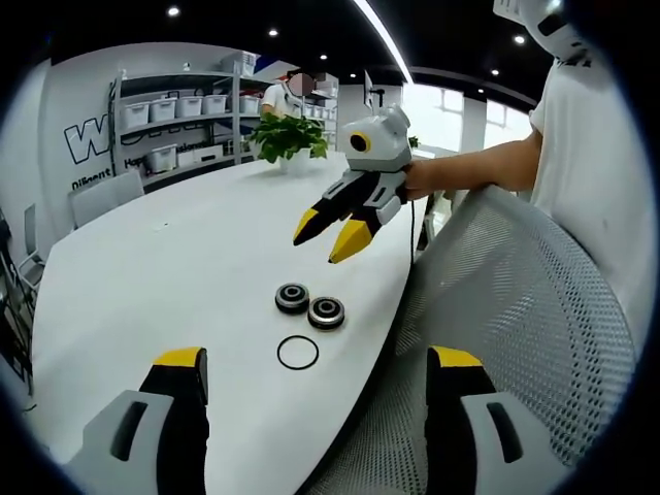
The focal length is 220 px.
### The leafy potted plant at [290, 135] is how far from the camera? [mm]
Looks like 840 mm.

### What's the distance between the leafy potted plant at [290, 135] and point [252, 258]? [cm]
Estimated: 69.6 cm.

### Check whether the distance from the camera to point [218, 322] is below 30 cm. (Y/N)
Y.

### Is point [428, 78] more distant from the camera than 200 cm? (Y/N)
Y.

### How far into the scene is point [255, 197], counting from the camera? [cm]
Looks like 67.5 cm.

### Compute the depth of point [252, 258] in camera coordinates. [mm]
It's about 369 mm away.

